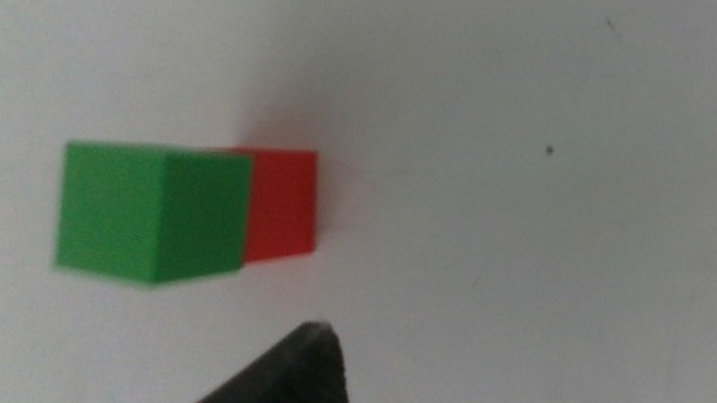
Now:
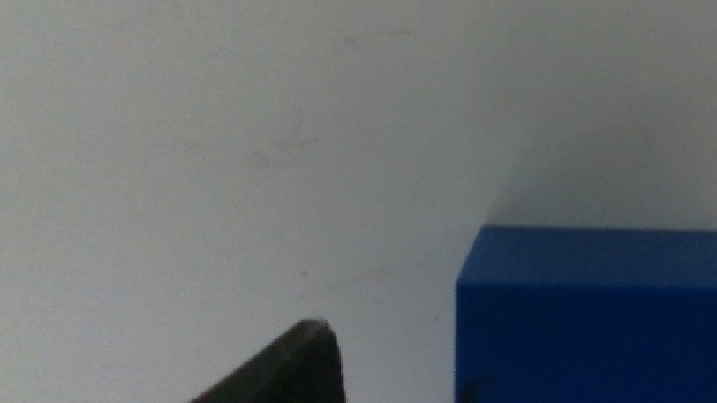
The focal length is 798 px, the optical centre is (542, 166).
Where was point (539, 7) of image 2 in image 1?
out of view
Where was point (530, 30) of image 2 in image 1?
out of view
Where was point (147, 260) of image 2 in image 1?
out of view
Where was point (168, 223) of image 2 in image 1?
out of view
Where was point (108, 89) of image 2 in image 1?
out of view
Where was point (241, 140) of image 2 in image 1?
out of view
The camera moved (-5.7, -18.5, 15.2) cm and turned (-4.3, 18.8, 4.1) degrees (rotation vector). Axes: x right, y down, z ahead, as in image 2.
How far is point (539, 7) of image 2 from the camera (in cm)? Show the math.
Match in image 1: out of view, so can't triangulate
Estimated depth ≈ 15.9 cm
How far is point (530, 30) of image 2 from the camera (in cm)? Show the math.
Match in image 1: out of view, so can't triangulate
Estimated depth ≈ 15.9 cm
